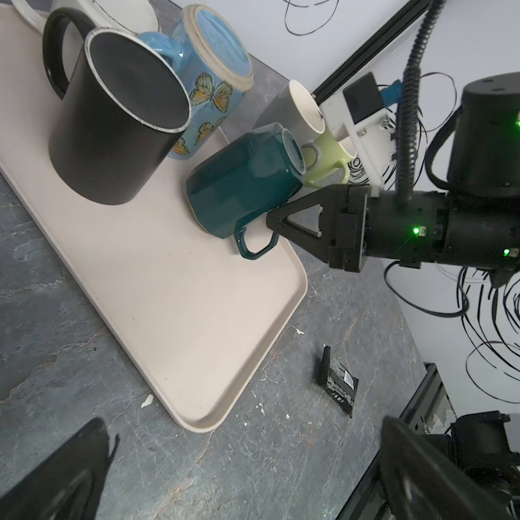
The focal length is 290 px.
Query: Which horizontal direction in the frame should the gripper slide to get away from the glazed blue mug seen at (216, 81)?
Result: Right
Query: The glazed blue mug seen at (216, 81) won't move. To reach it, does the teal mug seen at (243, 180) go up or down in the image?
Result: Up
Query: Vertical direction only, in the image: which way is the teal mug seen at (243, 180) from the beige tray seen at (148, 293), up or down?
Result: Up
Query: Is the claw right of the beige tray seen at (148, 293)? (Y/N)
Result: Y
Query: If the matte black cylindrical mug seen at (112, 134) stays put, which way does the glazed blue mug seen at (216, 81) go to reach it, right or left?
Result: Left
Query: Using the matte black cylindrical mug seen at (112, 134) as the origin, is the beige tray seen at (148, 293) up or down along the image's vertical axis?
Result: Down
